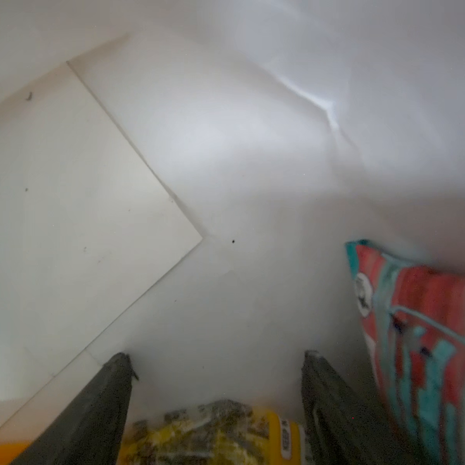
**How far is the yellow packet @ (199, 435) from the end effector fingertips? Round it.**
0.02 m

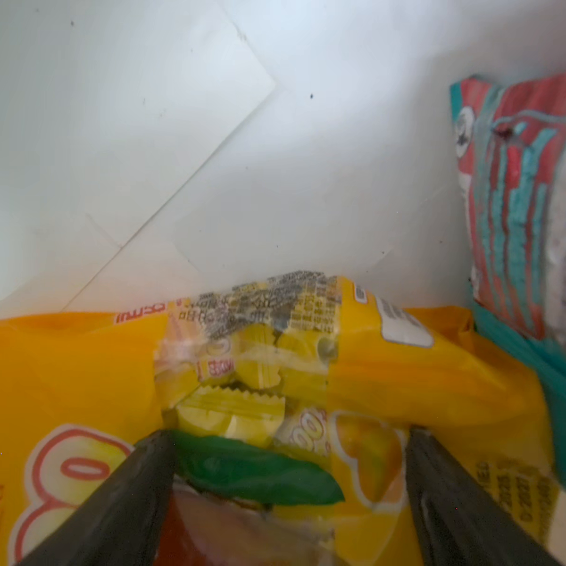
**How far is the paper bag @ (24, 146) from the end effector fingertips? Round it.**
0.12 m

